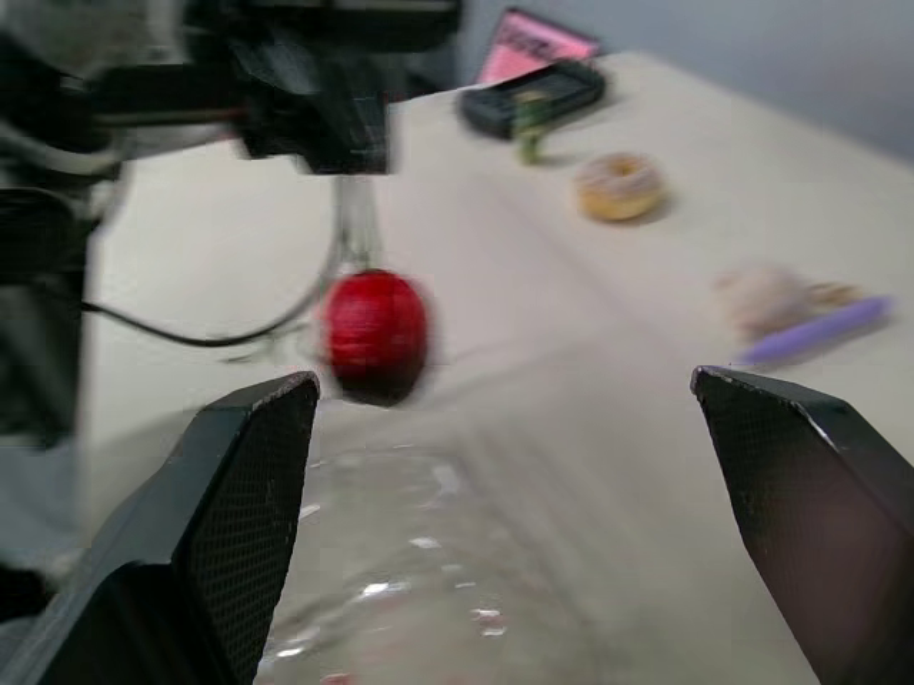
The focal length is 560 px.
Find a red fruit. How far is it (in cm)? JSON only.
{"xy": [376, 320], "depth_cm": 10.9}
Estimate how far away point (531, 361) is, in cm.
39.0
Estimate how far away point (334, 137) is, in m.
0.115
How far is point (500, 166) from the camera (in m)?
0.605
